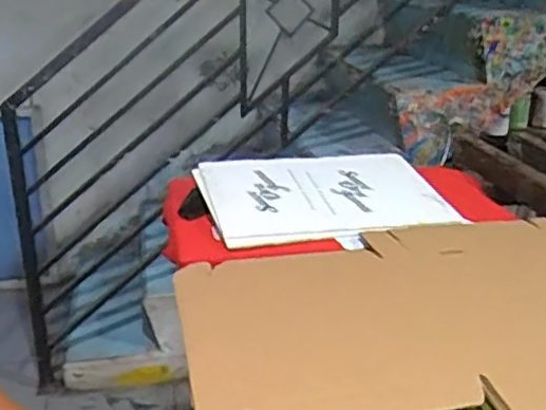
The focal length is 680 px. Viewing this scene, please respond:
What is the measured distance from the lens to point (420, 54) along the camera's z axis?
2.323 metres

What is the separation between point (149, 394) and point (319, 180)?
121.9 centimetres

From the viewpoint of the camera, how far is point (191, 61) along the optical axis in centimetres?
263.5

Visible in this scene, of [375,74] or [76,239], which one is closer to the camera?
[375,74]

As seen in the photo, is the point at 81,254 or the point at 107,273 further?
the point at 81,254

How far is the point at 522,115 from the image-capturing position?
2195 mm

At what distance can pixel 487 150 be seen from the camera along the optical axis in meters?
1.453

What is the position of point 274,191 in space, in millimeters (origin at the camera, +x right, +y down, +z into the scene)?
(2, -23, 1183)

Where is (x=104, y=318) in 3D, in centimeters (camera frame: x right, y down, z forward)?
(-58.0, 39.0, 234.1)

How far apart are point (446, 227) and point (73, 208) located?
1997mm

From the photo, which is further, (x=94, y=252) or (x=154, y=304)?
(x=94, y=252)

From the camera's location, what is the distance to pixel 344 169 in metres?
1.267

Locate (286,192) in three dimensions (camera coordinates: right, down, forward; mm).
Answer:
(24, -21, 1180)

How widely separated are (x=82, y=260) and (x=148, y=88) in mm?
752

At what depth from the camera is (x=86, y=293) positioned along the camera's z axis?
8.149 feet

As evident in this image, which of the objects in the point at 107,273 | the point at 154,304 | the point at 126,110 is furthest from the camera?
the point at 126,110

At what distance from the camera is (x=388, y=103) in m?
2.124

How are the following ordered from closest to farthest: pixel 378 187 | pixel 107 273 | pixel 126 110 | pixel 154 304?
pixel 378 187 < pixel 154 304 < pixel 107 273 < pixel 126 110

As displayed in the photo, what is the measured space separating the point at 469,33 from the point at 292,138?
0.716m

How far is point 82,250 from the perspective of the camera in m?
2.786

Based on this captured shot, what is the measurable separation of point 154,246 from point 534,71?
1430 mm

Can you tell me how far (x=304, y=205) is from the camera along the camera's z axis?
1.144 metres

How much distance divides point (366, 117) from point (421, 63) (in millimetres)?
307
